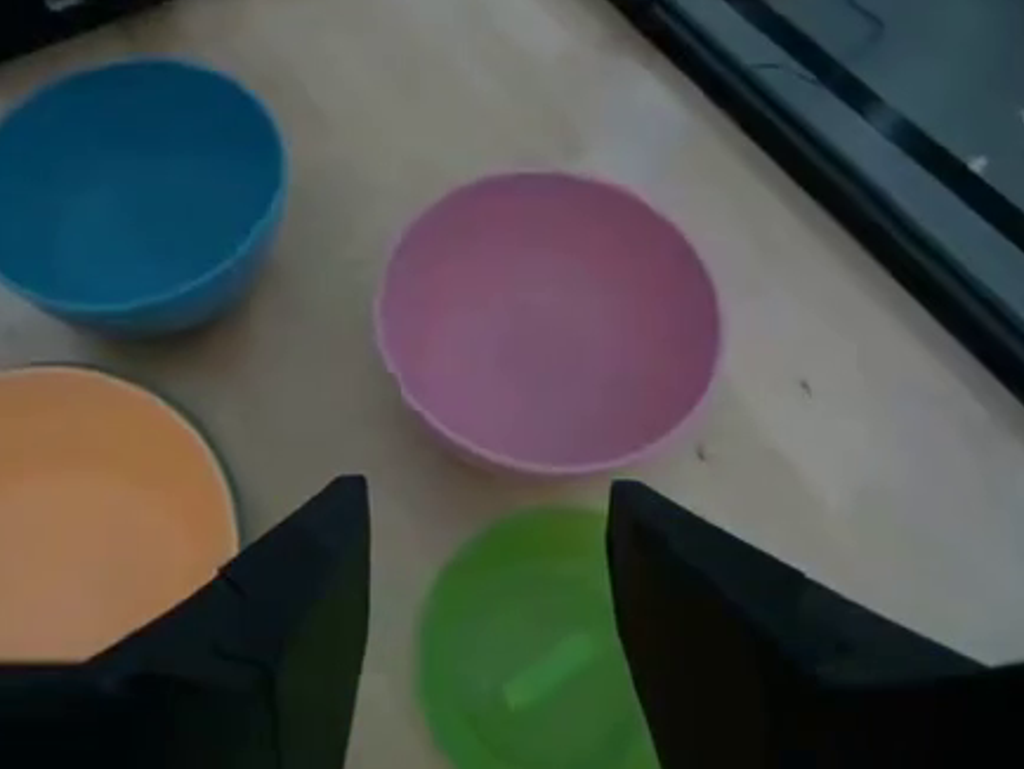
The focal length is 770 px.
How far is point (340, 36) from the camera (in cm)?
51.1
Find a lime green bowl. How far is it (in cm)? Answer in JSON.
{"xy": [524, 680], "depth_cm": 33.3}
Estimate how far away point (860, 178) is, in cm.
43.7
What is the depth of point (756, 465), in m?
0.378
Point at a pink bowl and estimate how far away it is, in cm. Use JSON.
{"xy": [546, 310], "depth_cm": 40.1}
